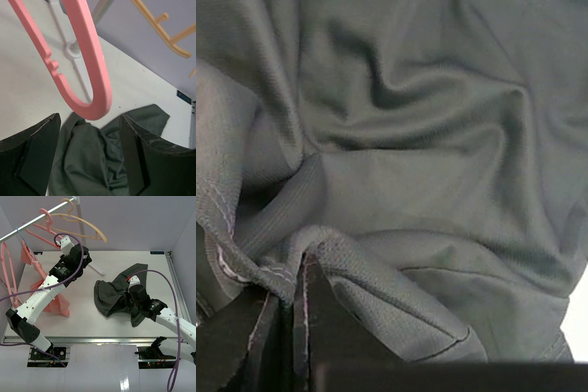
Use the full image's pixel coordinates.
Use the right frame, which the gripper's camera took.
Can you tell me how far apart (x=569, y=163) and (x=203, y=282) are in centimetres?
19.0

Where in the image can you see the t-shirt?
(428, 57)

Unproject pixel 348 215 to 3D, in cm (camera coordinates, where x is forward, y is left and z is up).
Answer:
(26.4, 2.1, -0.9)

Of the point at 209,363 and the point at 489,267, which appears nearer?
the point at 209,363

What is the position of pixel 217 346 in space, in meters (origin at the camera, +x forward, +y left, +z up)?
(0.081, 0.027, -0.023)

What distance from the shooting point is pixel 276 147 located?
24.6 centimetres

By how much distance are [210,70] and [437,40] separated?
0.11 metres

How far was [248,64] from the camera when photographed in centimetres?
24.6

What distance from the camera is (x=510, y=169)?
28.2 cm

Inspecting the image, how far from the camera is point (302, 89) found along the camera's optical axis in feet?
0.87

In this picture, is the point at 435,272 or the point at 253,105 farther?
the point at 435,272

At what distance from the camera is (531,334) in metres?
0.28

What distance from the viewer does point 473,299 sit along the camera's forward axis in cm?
27.2

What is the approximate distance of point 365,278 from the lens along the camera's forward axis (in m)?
0.19

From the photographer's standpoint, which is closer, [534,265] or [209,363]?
[209,363]

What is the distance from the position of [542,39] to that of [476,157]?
74 millimetres

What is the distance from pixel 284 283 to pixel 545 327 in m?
0.20

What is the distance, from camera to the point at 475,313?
0.27 meters
